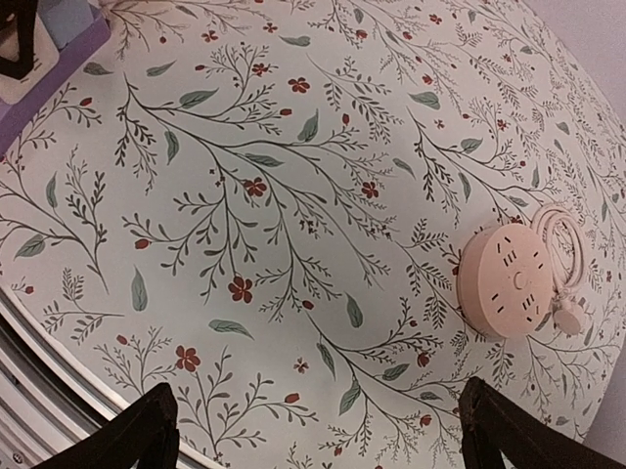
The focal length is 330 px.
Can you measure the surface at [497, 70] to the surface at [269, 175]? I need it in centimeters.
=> 30.0 centimeters
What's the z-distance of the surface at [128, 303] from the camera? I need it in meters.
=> 0.206 meters
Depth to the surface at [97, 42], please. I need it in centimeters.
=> 21.8 centimeters
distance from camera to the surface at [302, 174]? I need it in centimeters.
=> 24.7 centimeters
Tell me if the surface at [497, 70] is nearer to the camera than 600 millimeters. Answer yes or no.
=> yes
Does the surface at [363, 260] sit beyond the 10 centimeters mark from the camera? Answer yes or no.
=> yes
